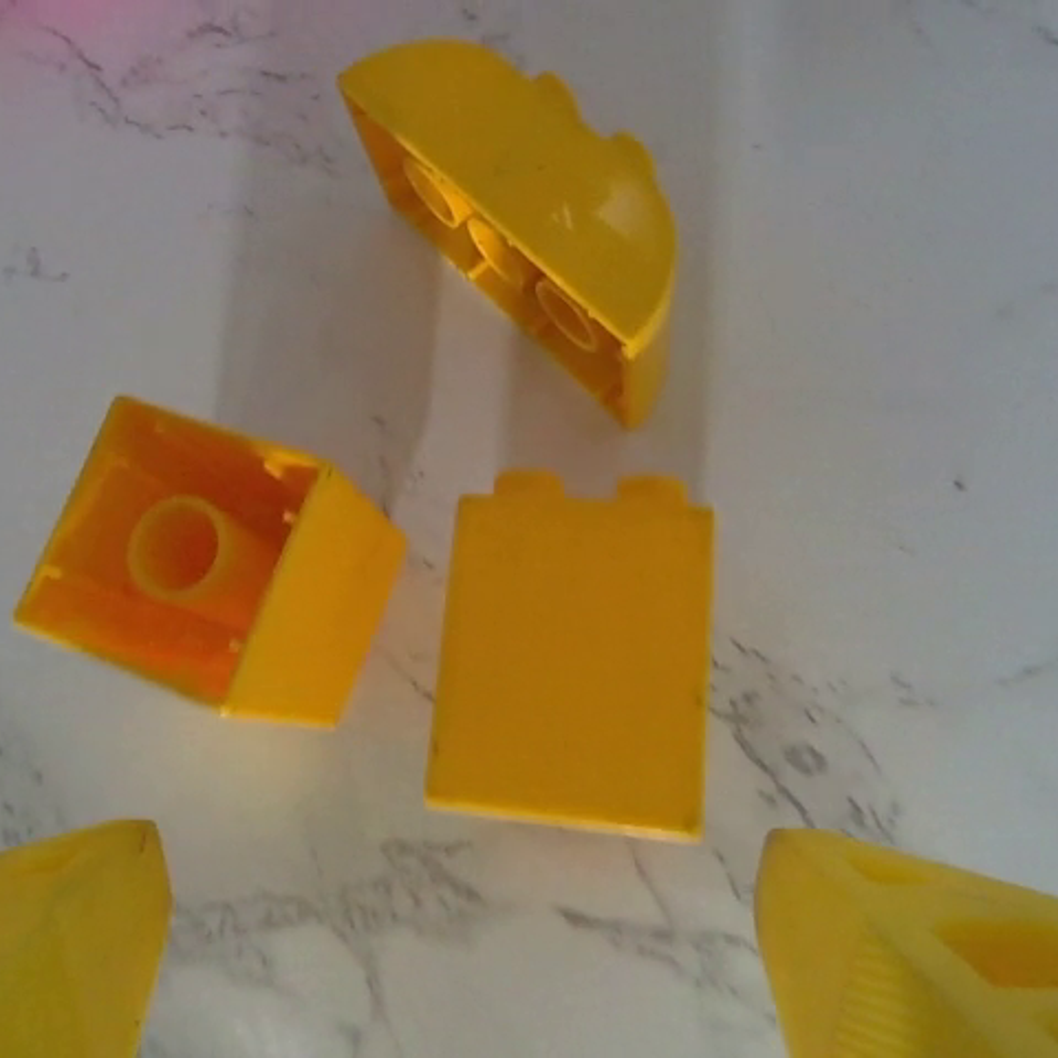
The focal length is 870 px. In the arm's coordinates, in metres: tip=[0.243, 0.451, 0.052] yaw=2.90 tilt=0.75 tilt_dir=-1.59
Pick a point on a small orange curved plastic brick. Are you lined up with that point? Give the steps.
Small orange curved plastic brick: at (549, 210)
Where the gripper would land if it went straight down: (514, 853)
Error right in the picture ≈ 0.010 m
Error up in the picture ≈ 0.083 m
Picture right, in the arm's axes = (cos(yaw), sin(yaw)) = (cos(2.90), sin(2.90)) = (-0.971, 0.239)
Picture up, in the arm's axes = (-sin(yaw), cos(yaw)) = (-0.239, -0.971)
Move = error right · picture right + error up · picture up = 0.010 · (-0.971, 0.239) + 0.083 · (-0.239, -0.971) = (-0.030, -0.078) m
New position = tip + move = (0.243, 0.451) + (-0.030, -0.078) = (0.213, 0.373) m
Distance to move = √((-0.030)² + (-0.078)²) = 0.084 m
Lined up (within 0.02 m)? 0.084 ≥ 0.02, so no
